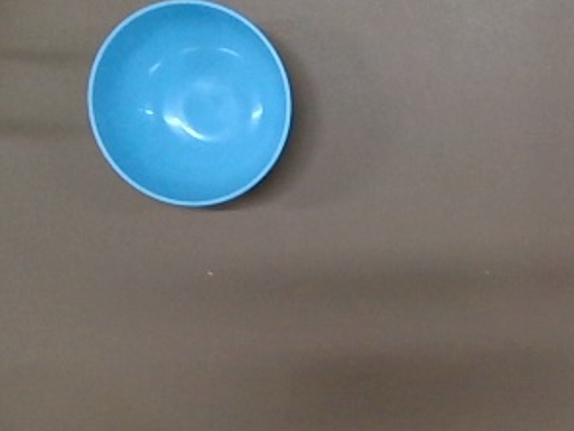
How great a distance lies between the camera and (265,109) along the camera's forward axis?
0.538 metres

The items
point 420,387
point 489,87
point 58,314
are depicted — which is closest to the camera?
point 489,87

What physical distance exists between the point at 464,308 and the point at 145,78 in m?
0.281

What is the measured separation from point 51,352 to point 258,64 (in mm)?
276

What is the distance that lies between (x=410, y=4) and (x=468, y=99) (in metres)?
0.078

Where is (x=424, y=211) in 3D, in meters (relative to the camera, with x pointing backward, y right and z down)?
(-0.543, 0.101, -0.003)

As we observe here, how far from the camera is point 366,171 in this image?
1.796 feet

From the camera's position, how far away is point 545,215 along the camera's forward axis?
0.526 m

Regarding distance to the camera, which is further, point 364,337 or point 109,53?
point 364,337

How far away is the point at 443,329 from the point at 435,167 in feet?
0.401

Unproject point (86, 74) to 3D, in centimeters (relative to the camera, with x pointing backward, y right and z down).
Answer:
(-57.9, -14.3, -10.2)

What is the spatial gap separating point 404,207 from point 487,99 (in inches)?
3.89

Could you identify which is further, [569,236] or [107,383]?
[107,383]

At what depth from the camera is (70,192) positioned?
0.593 m

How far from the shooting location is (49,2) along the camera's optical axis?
1.892 feet

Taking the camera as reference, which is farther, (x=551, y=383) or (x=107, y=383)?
(x=107, y=383)

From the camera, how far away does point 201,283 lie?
0.582 meters

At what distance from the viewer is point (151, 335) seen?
1.953ft

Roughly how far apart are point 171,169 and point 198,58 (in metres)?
0.079

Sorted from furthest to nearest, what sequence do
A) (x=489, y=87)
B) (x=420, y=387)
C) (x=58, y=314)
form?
(x=58, y=314) > (x=420, y=387) > (x=489, y=87)

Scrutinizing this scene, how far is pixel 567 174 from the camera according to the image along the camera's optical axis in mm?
520

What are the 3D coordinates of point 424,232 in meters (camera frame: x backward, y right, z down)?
(-0.545, 0.101, 0.013)

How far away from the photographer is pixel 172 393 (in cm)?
59.8
